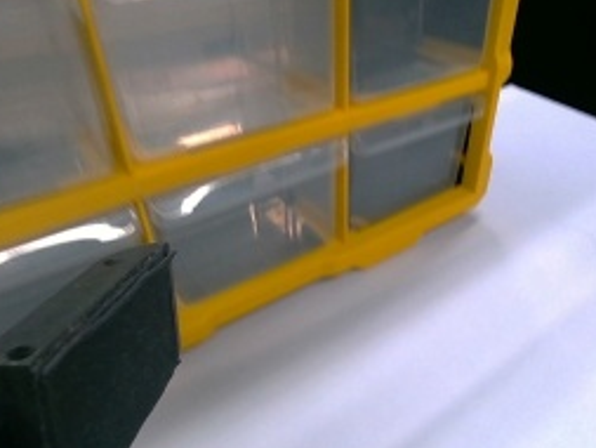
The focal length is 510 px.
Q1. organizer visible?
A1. Yep

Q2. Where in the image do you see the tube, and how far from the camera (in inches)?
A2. I don't see the tube anywhere in the frame.

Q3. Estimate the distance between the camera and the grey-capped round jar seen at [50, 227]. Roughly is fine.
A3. I don't see the grey-capped round jar anywhere in the frame.

